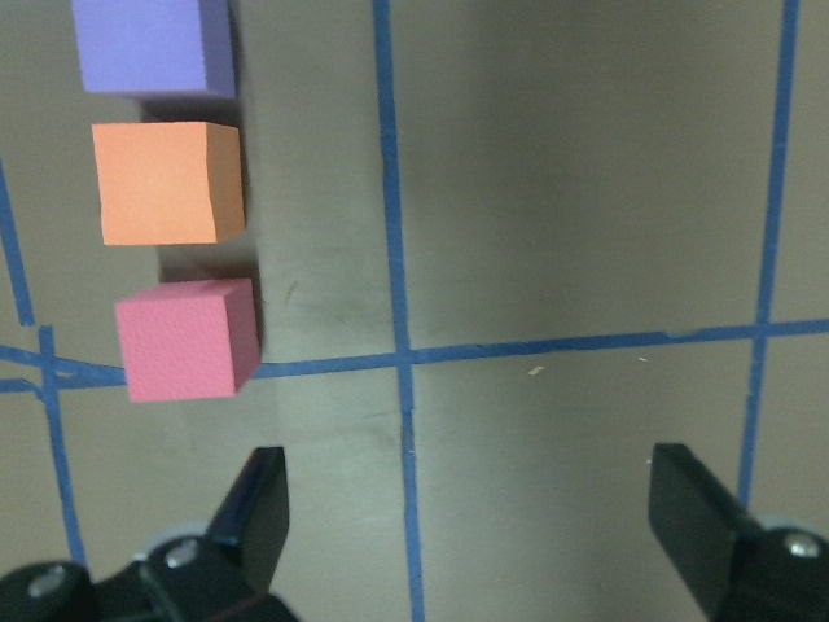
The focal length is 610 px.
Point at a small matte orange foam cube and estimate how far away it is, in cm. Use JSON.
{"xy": [169, 175], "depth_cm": 31.1}
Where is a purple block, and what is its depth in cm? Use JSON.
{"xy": [143, 48], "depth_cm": 29.5}
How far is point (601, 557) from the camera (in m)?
0.447
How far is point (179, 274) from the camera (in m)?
0.384
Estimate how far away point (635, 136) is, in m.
0.372
